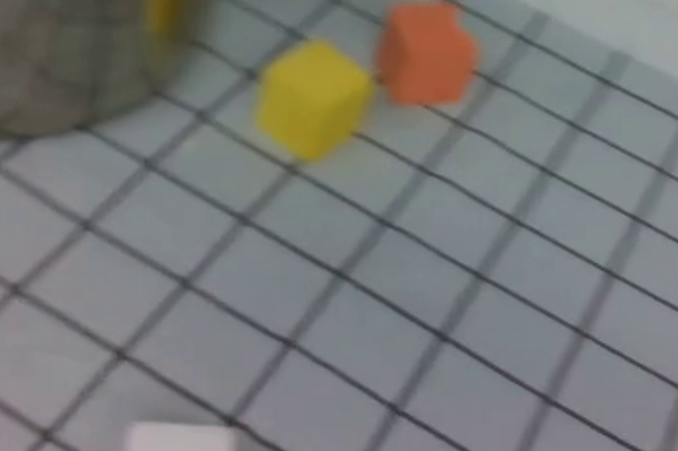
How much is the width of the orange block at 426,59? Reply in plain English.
I'd put it at 0.048 meters.
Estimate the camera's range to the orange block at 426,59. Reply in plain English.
It's about 0.552 meters away.
